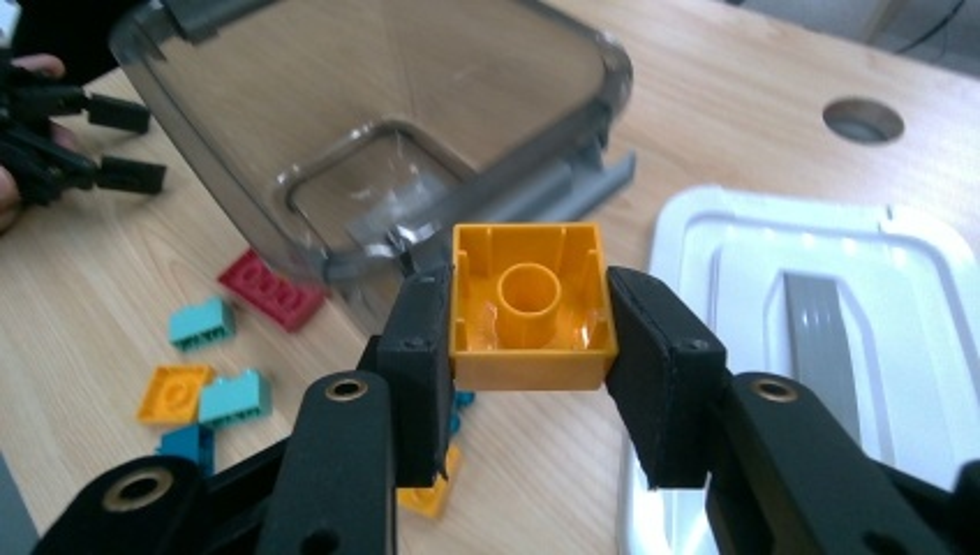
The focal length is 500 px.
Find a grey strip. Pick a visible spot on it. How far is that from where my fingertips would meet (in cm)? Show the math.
Where the fingertips would meet: pixel (528, 306), depth ≈ 11.2 cm
Grey strip: pixel (819, 334), depth ≈ 25.2 cm
Forward = object depth − fingertip depth = 25.2 − 11.2 = 14.0 cm
Right of the fingertips ≈ 15.8 cm
Down from the fingertips ≈ 2.2 cm
Distance = √(forward² + right² + down²) = √(14.0² + 15.8² + 2.2²) = 21.2 cm
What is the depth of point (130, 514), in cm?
5.1
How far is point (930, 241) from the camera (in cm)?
27.7
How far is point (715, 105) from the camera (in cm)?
36.9
